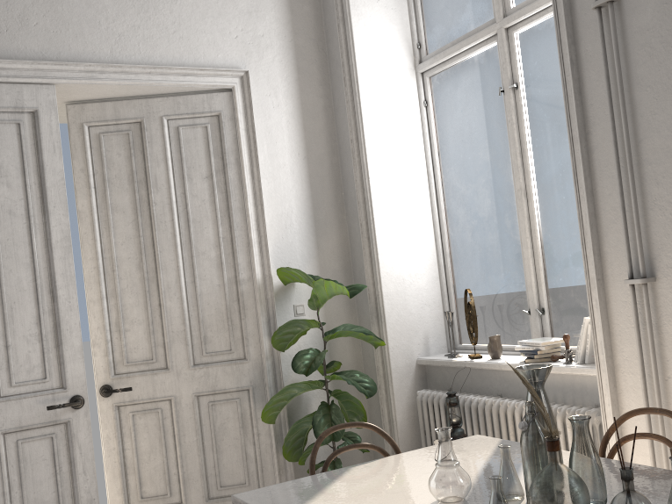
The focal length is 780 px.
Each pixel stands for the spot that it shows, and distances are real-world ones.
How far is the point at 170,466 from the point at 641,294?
10.3 feet

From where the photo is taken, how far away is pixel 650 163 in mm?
3079

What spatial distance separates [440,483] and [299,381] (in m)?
2.83

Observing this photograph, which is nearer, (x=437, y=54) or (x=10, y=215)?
(x=10, y=215)

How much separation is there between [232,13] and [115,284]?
190cm

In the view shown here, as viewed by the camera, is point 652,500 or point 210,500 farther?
point 210,500

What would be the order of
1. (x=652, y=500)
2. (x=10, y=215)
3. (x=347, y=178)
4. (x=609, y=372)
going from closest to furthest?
(x=652, y=500), (x=609, y=372), (x=10, y=215), (x=347, y=178)

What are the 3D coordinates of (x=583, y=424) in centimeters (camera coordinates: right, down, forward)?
(68, 47, 211)

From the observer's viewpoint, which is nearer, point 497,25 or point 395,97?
point 497,25

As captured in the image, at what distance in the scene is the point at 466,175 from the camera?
4.97 meters

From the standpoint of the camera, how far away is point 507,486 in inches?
89.8

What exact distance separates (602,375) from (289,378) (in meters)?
2.25

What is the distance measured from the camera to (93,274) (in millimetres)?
4955

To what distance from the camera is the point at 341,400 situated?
4864 millimetres

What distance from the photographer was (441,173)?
5.20 meters

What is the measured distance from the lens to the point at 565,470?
6.48ft

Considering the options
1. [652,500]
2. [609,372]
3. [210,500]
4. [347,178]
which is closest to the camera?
[652,500]

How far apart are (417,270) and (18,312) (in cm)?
244

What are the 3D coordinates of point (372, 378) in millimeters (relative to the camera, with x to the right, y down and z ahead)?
(243, 849, 5223)

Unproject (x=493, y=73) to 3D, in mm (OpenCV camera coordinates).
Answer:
(944, -1072, 4657)

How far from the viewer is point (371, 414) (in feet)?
17.3

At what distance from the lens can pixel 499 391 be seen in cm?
446

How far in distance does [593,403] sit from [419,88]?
2.47 metres
